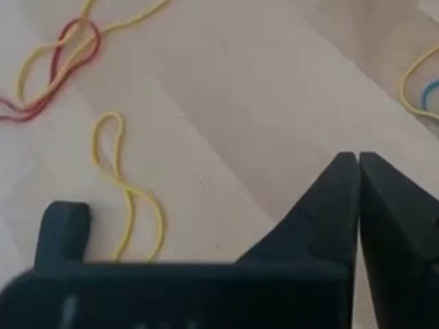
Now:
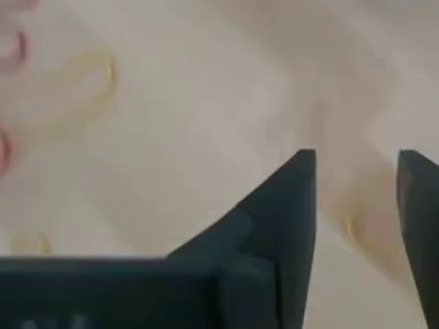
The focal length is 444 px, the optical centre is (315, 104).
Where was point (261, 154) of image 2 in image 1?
[313, 32]
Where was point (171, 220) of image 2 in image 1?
[228, 94]
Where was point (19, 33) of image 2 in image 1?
out of view
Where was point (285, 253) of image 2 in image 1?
on the gripper
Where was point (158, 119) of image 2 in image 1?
[222, 7]
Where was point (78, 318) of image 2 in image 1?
on the gripper
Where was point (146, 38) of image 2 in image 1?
out of view
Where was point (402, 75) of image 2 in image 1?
out of view
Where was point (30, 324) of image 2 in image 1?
on the gripper
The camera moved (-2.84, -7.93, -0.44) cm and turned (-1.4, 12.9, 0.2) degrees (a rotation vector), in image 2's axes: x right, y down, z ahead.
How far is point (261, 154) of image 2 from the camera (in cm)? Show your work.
Same point in image 1: (313, 32)
Lens distortion: small
Corrected for the turn = (313, 32) rotated by (1.4, -12.9, -0.2) degrees = (211, 19)
Shift in y = 19 - 154 = -135 px
Pixels from centre = 19 - 104 = -85 px
Depth = (focal length · move down - pixels from centre · move ahead) / shift = (444 · (-7.93) - (-85) · (-0.44)) / (-135) = (-3520.92 - 37.4) / (-135) = -3558.32 / (-135) = 26.4 cm
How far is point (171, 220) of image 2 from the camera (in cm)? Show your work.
Same point in image 1: (228, 94)
Lens distortion: small
Corrected for the turn = (228, 94) rotated by (1.4, -12.9, -0.2) degrees = (117, 82)
Shift in y = 82 - 220 = -138 px
Pixels from centre = 82 - 104 = -22 px
Depth = (focal length · move down - pixels from centre · move ahead) / shift = (444 · (-7.93) - (-22) · (-0.44)) / (-138) = (-3520.92 - 9.68) / (-138) = -3530.6 / (-138) = 25.6 cm
